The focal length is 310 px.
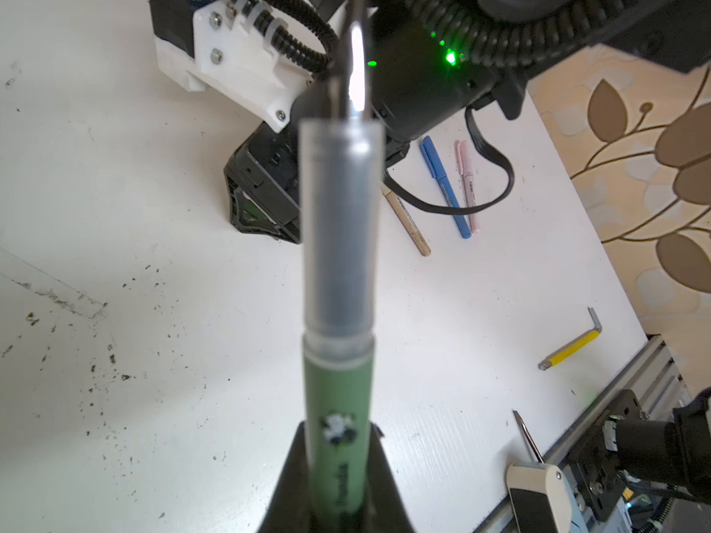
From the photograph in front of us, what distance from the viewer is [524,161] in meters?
0.560

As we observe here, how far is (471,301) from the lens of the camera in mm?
383

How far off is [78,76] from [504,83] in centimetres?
30.5

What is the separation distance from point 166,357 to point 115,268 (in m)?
0.068

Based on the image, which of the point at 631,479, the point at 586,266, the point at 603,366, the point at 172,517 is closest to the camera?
the point at 172,517

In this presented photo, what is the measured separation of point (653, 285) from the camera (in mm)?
622

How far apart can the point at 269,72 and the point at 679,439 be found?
0.510 m

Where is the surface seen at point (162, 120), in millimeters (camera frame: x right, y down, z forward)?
(-165, -116, 254)

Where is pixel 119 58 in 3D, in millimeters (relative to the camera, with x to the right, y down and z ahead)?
(-201, -165, 250)

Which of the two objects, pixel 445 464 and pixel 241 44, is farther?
pixel 445 464

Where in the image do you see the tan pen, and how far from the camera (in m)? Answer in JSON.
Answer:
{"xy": [405, 220], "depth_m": 0.359}

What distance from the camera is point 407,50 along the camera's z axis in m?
0.126

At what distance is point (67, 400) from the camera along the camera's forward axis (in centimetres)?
17.6

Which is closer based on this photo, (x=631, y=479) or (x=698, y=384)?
(x=631, y=479)

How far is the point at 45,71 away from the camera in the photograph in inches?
8.61

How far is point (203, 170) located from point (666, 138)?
0.754 meters

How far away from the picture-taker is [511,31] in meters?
0.098

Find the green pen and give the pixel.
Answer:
[338, 394]

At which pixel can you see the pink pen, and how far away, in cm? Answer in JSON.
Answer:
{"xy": [468, 186], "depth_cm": 44.4}

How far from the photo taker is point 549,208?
55.4 cm
